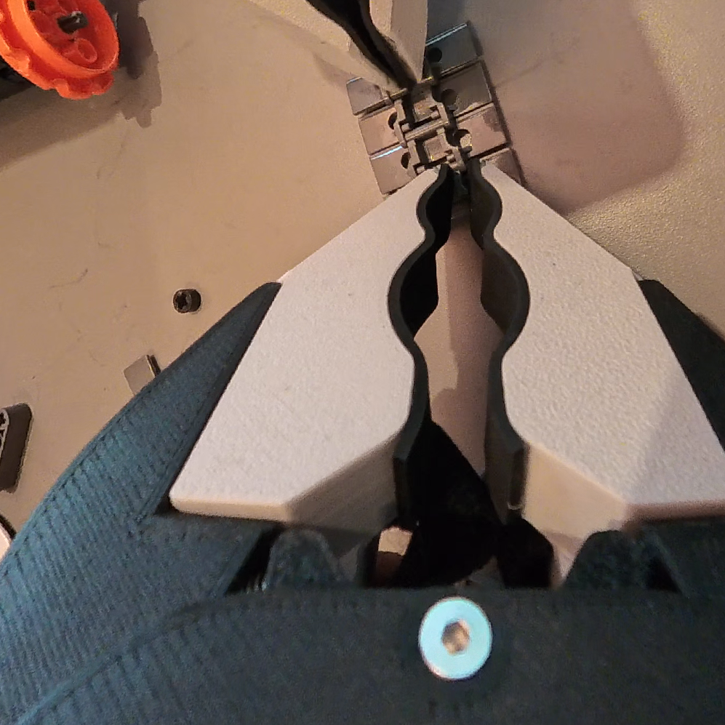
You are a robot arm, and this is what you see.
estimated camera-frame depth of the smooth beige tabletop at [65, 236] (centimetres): 21.8
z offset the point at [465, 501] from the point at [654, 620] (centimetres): 11.1
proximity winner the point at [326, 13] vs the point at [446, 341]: point at [326, 13]
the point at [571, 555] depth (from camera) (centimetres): 7.5
